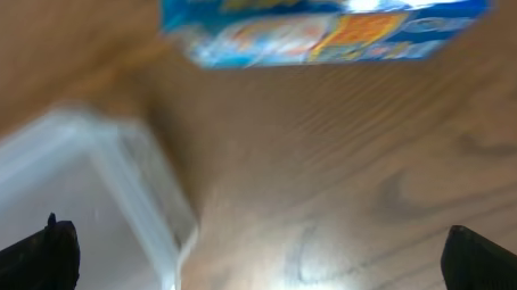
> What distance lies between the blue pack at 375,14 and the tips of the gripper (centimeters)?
14.7 centimeters
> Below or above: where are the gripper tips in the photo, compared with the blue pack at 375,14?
Below
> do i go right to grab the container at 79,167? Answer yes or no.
No
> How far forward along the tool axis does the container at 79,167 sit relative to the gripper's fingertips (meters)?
0.193 meters
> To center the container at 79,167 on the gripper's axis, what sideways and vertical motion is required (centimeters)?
Left: 15.4 centimeters and down: 9.6 centimeters
